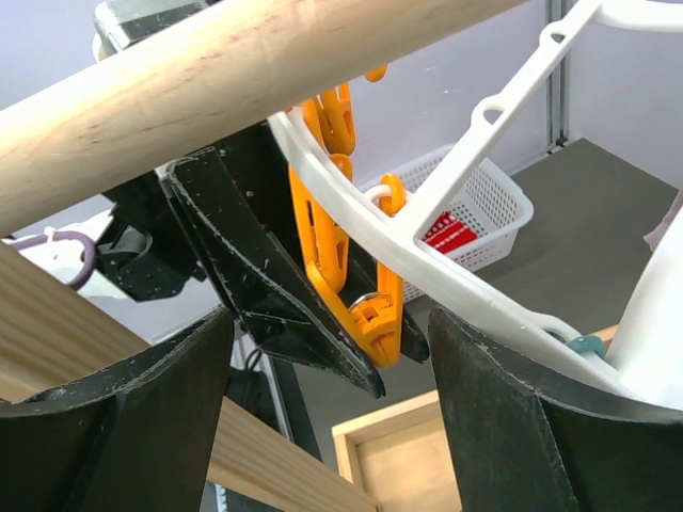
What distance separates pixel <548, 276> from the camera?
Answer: Pixel <548, 276> sits about 66.0 cm away.
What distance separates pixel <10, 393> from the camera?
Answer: Pixel <10, 393> sits about 15.8 cm away.
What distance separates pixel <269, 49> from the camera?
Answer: Pixel <269, 49> sits about 9.9 cm away.
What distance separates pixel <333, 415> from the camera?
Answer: Pixel <333, 415> sits about 64.1 cm away.
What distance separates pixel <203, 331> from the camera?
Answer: Pixel <203, 331> sits about 11.5 cm away.
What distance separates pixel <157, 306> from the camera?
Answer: Pixel <157, 306> sits about 83.8 cm away.
